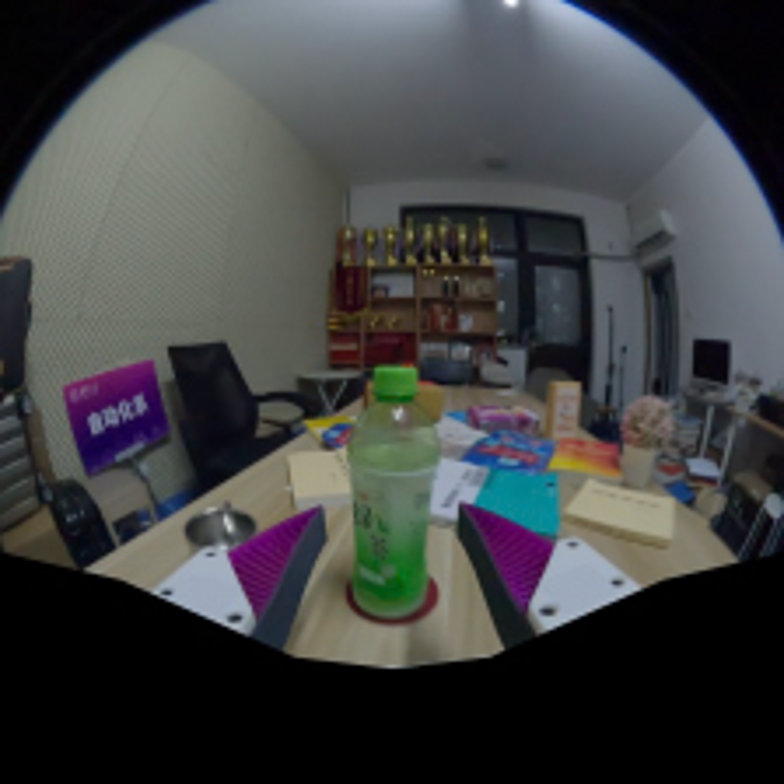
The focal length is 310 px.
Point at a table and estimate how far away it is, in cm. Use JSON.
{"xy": [271, 498], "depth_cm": 42.0}
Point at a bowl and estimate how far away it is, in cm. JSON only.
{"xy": [218, 530], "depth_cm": 24.7}
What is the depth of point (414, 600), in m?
0.21
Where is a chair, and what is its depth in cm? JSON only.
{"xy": [232, 404], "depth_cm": 141.5}
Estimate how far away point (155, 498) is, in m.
1.19
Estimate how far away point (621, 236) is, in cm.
269.0
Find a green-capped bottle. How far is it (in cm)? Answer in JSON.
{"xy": [393, 484], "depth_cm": 19.0}
